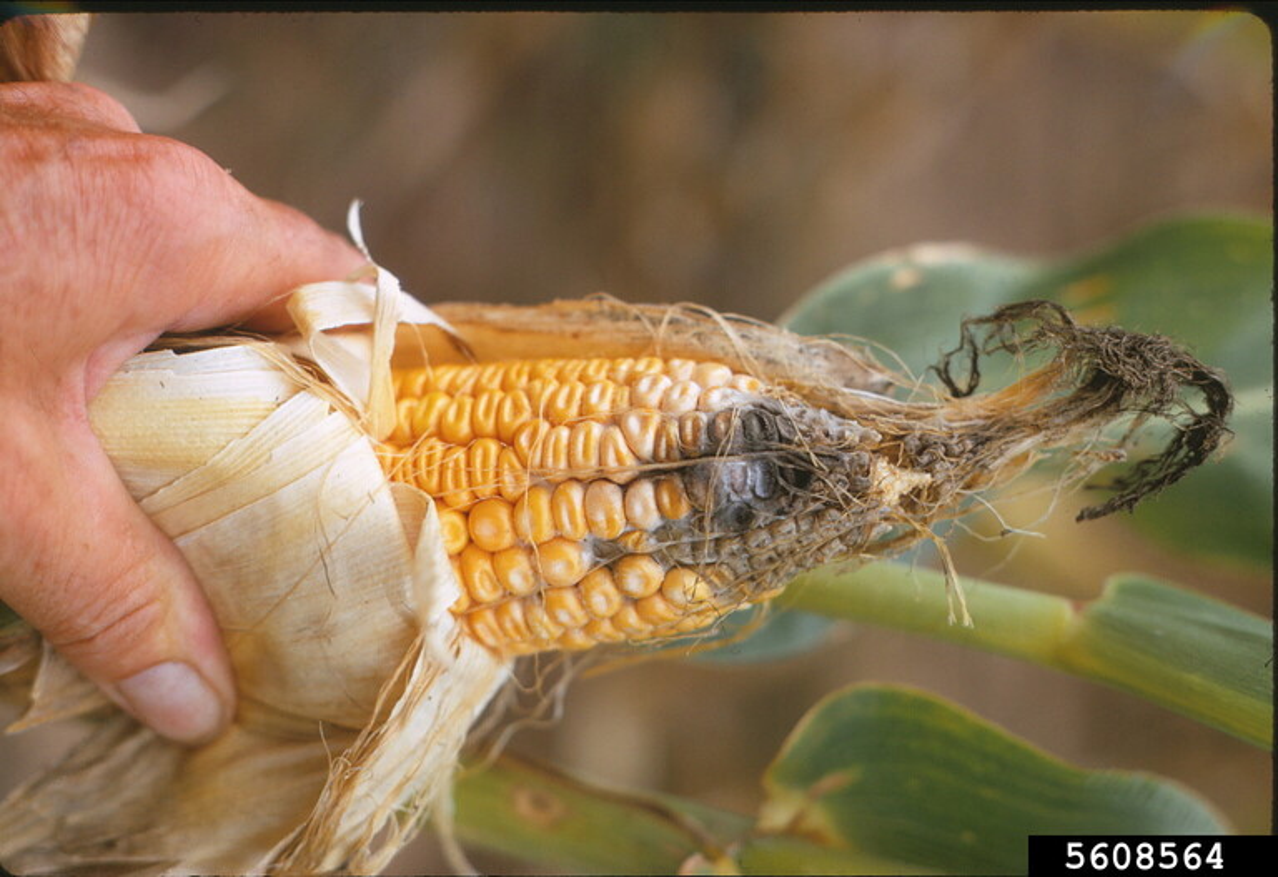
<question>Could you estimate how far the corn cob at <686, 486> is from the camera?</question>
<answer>Around 7.2 in</answer>
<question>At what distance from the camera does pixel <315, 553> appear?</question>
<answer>Around 7.4 in</answer>
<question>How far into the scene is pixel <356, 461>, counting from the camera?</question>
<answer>Around 7.5 in</answer>
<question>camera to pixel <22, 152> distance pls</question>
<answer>Around 6.5 in</answer>
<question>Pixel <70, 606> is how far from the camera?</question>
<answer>Around 7.4 in</answer>
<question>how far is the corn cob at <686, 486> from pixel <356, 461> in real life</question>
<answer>Around 2.1 in</answer>
